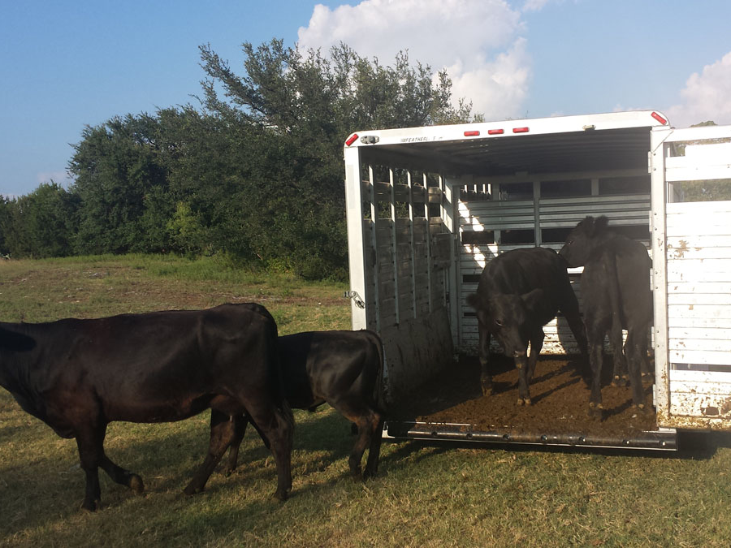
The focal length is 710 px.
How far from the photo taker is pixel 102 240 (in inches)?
1748

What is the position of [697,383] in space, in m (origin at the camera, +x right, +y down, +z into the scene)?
(2.71, 0.90, 5.68)

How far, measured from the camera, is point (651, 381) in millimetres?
8014

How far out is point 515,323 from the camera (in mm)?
7607

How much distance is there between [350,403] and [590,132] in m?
3.33

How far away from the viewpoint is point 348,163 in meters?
6.87

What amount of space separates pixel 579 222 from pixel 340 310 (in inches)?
337

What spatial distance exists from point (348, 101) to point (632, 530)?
956 inches

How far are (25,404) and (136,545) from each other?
1.75 metres

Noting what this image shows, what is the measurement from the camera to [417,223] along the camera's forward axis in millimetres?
8554

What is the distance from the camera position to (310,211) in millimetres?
26737

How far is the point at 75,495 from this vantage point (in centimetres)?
613

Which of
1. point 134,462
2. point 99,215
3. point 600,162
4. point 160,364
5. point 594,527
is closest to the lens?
point 594,527

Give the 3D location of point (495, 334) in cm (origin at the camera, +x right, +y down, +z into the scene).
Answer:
(148, 69, 801)

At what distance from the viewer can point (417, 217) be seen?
8710 millimetres

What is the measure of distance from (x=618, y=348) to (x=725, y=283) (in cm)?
224

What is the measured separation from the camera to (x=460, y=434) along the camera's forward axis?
636cm

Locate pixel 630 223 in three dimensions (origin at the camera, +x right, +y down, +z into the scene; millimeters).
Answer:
(3606, -685, 9482)

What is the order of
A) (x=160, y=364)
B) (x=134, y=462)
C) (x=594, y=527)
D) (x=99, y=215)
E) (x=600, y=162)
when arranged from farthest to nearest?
1. (x=99, y=215)
2. (x=600, y=162)
3. (x=134, y=462)
4. (x=160, y=364)
5. (x=594, y=527)

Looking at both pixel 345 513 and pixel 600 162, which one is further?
pixel 600 162

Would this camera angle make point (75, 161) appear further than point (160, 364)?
Yes

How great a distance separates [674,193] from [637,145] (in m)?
1.28

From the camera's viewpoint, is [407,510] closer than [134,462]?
Yes
